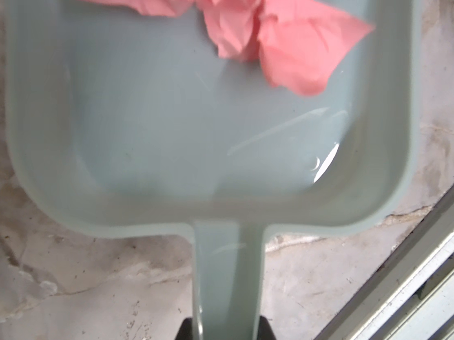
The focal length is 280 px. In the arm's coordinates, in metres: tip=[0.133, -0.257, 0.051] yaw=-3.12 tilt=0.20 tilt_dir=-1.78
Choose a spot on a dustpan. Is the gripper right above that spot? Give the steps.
Dustpan: at (194, 124)
Going straight down, the gripper lands at: (218, 339)
Error right in the image: about -0.009 m
Error up in the image: about 0.065 m
Image right, in the arm's axes = (cos(yaw), sin(yaw)) = (cos(-3.12), sin(-3.12)) = (-1.000, -0.022)
Image up, in the arm's axes = (-sin(yaw), cos(yaw)) = (0.022, -1.000)
Move = error right * image right + error up * image up = -0.009 * (-1.000, -0.022) + 0.065 * (0.022, -1.000) = (0.010, -0.065) m
Target = tip + move = (0.133, -0.257) + (0.010, -0.065) = (0.143, -0.322) m
Distance to move = sqrt(0.010^2 + (-0.065)^2) = 0.066 m
Lined up (within 0.02 m)? 0.066 >= 0.02, so no
